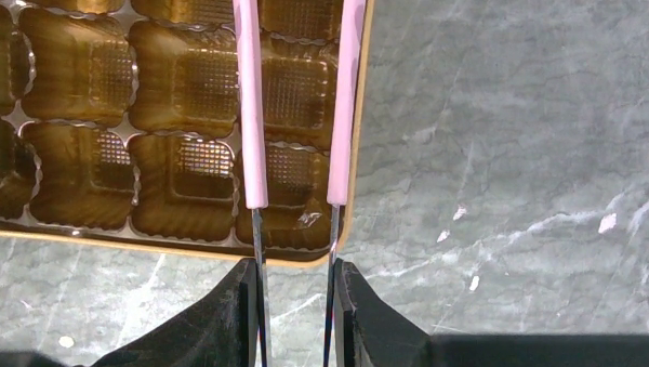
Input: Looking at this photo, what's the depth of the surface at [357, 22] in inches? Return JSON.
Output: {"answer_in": 5.5}
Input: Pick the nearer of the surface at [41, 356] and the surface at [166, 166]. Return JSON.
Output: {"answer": "surface at [41, 356]"}
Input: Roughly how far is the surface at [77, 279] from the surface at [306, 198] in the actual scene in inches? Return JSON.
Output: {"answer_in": 5.3}
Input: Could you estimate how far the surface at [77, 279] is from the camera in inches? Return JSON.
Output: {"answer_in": 9.8}
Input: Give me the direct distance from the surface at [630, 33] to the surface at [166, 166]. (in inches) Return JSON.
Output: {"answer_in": 9.3}
